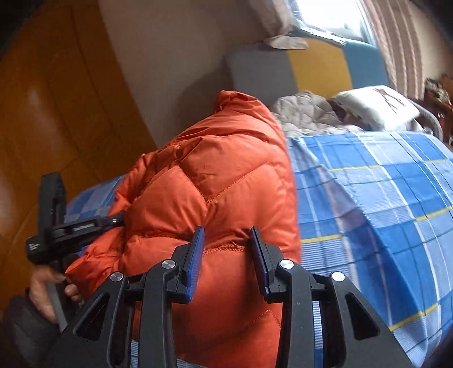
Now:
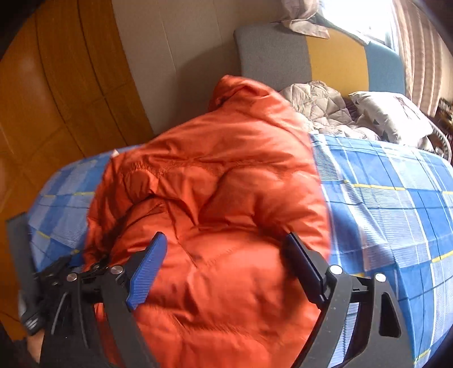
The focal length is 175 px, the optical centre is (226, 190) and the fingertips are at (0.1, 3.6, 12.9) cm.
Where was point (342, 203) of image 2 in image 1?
[316, 186]
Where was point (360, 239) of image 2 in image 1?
[334, 210]
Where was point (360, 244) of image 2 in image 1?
[334, 213]
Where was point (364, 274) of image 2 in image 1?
[340, 236]
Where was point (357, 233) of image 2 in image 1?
[330, 205]
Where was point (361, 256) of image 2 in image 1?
[335, 222]
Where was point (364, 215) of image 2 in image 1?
[337, 191]
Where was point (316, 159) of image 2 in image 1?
[293, 157]
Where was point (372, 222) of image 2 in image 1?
[345, 195]
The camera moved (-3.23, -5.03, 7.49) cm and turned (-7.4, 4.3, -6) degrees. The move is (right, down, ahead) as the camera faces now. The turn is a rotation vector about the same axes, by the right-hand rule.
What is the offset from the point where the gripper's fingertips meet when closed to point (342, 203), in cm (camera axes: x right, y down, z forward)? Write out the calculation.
Match in image 1: (316, 186)
Lens distortion: too large to triangulate
Depth by eye: about 22.0 cm
Right of the camera: about 17.4 cm
Down from the camera: about 2.0 cm
Offset = (right, down, depth) - fingertips = (17.4, 2.0, 22.0) - (0.1, 3.6, 12.9) = (17.3, -1.6, 9.1) cm
Between the fingers? no
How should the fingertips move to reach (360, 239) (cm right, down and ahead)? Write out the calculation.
Match in image 1: (334, 210)
Lens distortion: too large to triangulate
Depth by eye: about 17.6 cm
Right of the camera: about 18.0 cm
Down from the camera: about 6.6 cm
Offset = (right, down, depth) - fingertips = (18.0, 6.6, 17.6) - (0.1, 3.6, 12.9) = (17.9, 3.0, 4.7) cm
Between the fingers? no
